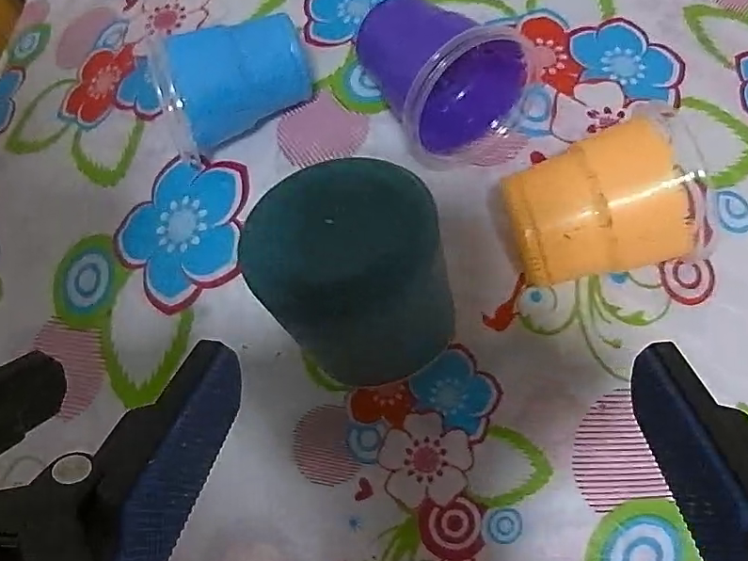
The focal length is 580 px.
If a line-scan sensor read this frame column by column starting from the right edge, which would it capture first, the orange cup at pixel x=603, y=199 or the blue cup at pixel x=232, y=89?
The orange cup

Spin the picture half a turn in its own plane. Which side of the dark teal cup at pixel x=346, y=270 is the blue cup at pixel x=232, y=89 on then, right or left?
Right

Sweeping the orange cup at pixel x=603, y=199 away from the dark teal cup at pixel x=346, y=270 means moving it which way in the image, right or left?
Right

Ranking the objects by how close they appear to the image's bottom edge, closest first, does the orange cup at pixel x=603, y=199 rank above the blue cup at pixel x=232, y=89?
Yes

Tearing strips off a print of this image starting at its top, which of the blue cup at pixel x=232, y=89 or the dark teal cup at pixel x=346, y=270 is torn away first?
The blue cup

